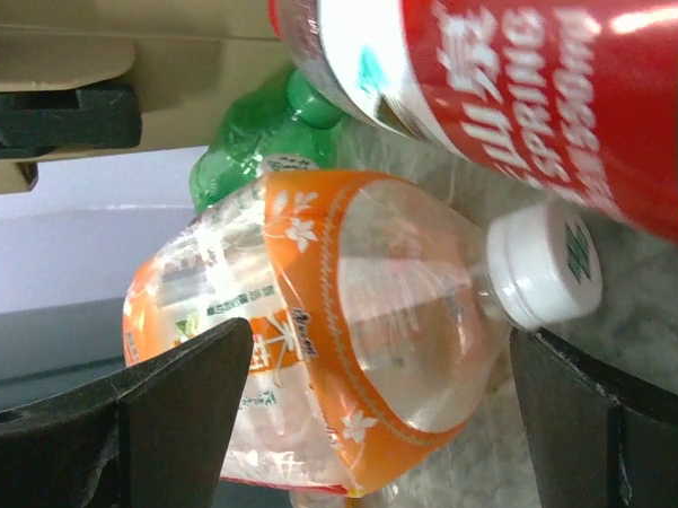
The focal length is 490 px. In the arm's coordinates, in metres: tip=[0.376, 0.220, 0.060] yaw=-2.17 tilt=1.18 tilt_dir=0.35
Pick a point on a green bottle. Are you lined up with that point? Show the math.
Green bottle: at (280, 129)
Where the gripper would land, going straight down: (381, 330)
Gap right in the image ≈ -0.147 m
Gap up in the image ≈ 0.056 m
Image right, in the arm's axes = (cos(yaw), sin(yaw)) = (cos(-2.17), sin(-2.17)) = (-0.564, -0.826)
Image up, in the arm's axes = (-sin(yaw), cos(yaw)) = (0.826, -0.564)
Move = gap right × image right + gap up × image up = -0.147 × (-0.564, -0.826) + 0.056 × (0.826, -0.564) = (0.129, 0.090) m
New position = tip + move = (0.376, 0.220) + (0.129, 0.090) = (0.505, 0.310) m
Length of the move = √(0.129² + 0.090²) = 0.157 m
Lined up (within 0.02 m)? 0.157 ≥ 0.02, so no
